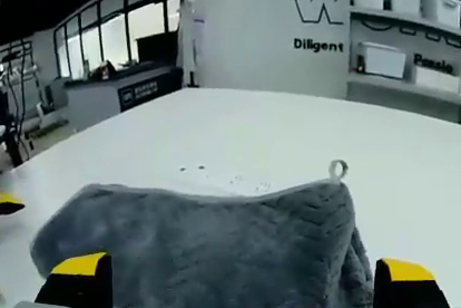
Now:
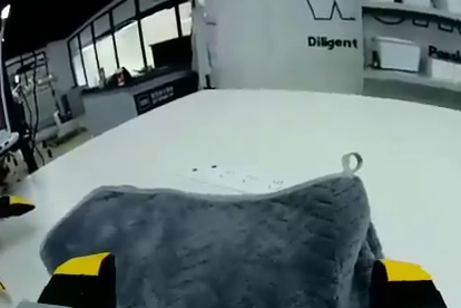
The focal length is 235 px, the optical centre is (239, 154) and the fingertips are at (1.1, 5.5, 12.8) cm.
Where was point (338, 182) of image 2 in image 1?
[326, 188]
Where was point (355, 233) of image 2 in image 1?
[341, 237]
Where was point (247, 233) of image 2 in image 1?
[239, 235]
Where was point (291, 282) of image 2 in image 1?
[283, 282]
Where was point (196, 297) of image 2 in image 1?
[193, 296]
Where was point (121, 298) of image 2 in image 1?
[118, 297]
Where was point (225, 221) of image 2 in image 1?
[216, 222]
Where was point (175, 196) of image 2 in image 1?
[166, 197]
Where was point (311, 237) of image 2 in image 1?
[300, 239]
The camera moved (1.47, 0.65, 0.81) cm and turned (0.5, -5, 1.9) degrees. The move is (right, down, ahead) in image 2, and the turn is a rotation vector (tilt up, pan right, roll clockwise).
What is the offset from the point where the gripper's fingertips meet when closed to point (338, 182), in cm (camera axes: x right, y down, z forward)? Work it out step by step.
Match in image 1: (326, 188)
Lens distortion: too large to triangulate
Estimated depth ~ 21.7 cm
Right of the camera ~ 9.8 cm
Down from the camera ~ 2.8 cm
From the fingertips = (right, down, depth) - fingertips = (9.8, 2.8, 21.7) - (1.1, 5.5, 12.8) = (8.7, -2.7, 8.9) cm
Would closing now pinch that exact spot? no
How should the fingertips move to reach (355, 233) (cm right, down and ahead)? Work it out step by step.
Match in image 1: (341, 237)
Lens distortion: too large to triangulate
Estimated depth ~ 17.2 cm
Right of the camera ~ 9.8 cm
Down from the camera ~ 6.7 cm
From the fingertips = (right, down, depth) - fingertips = (9.8, 6.7, 17.2) - (1.1, 5.5, 12.8) = (8.7, 1.2, 4.4) cm
Would closing now pinch that exact spot? no
